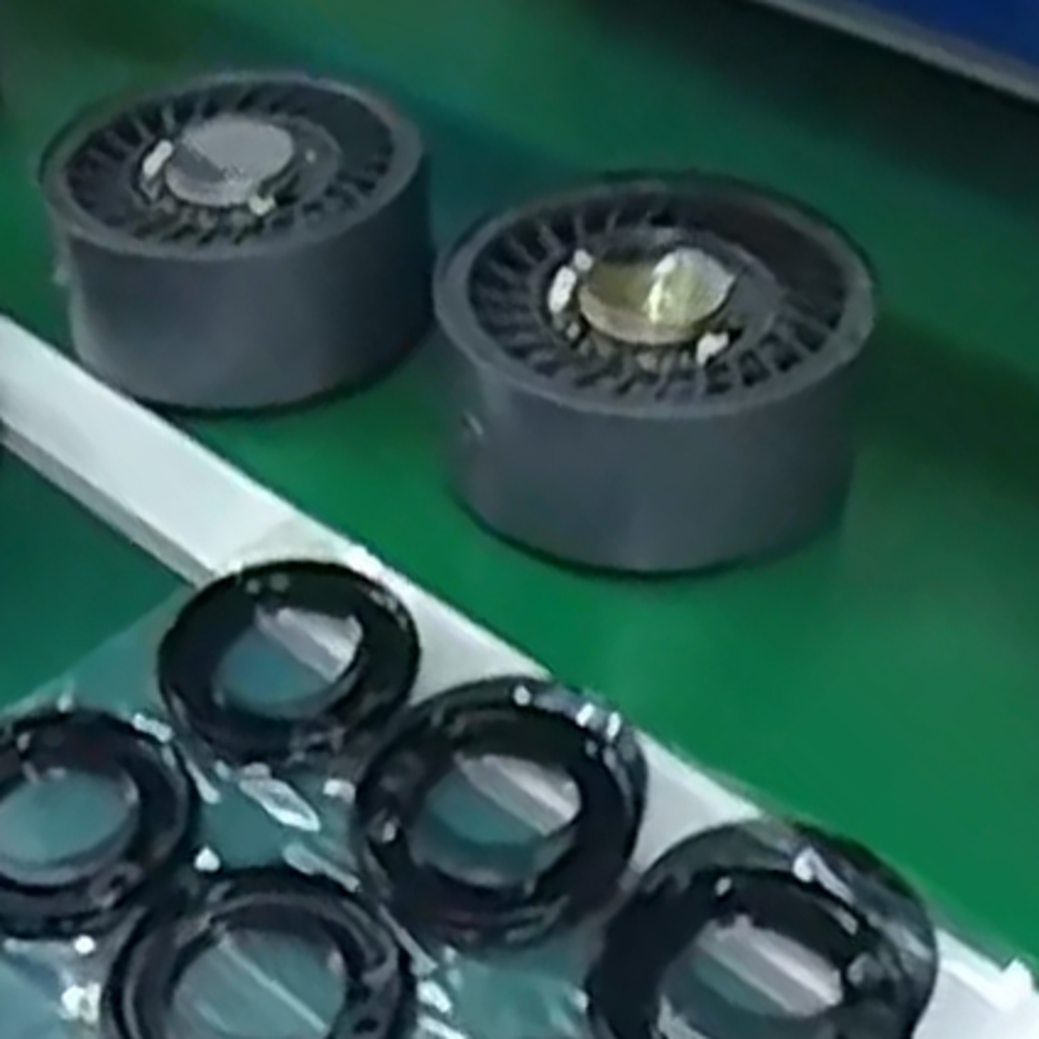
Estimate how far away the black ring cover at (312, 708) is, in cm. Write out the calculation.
Edge pixels: (156, 666), (419, 666)
Real size ≈ 7.9 cm
Size in the image = 419 - 156 = 263 px
Focal length ≈ 1880 px
Depth = focal length · real size / size in the image = 1880 · 7.9 / 263 = 56.5 cm
